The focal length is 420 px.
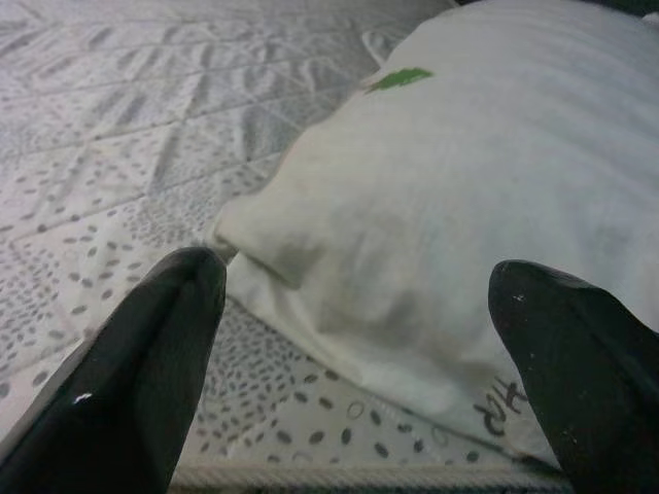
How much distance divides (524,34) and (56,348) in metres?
0.366

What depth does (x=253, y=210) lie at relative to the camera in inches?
10.17

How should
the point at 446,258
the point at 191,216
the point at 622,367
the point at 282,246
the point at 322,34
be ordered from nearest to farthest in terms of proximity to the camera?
the point at 622,367
the point at 446,258
the point at 282,246
the point at 191,216
the point at 322,34

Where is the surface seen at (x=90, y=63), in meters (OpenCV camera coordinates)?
(-0.289, -0.214, 0.483)

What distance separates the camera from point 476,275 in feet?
0.639

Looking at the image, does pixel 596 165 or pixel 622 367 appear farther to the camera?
pixel 596 165

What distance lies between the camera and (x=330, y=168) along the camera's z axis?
23.5cm

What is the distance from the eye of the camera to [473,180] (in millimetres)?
205

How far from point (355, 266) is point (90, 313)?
16.0 cm

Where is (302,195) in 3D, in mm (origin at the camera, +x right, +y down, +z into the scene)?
(-20, -29, 239)

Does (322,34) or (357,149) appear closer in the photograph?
(357,149)

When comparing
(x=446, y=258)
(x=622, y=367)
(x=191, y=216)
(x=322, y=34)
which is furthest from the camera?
(x=322, y=34)

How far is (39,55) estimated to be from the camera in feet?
1.563

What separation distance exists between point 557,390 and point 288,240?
182mm

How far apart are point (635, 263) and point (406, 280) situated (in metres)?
0.100

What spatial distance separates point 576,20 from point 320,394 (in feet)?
1.165

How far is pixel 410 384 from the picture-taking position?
0.253m

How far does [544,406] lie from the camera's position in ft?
0.266

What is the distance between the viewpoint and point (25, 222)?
285mm

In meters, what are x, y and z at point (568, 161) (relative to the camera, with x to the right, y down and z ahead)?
(0.115, -0.042, 0.207)

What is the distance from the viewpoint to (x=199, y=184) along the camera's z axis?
1.157ft

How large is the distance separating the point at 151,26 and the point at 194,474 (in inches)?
24.76

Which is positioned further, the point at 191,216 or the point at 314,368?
the point at 191,216
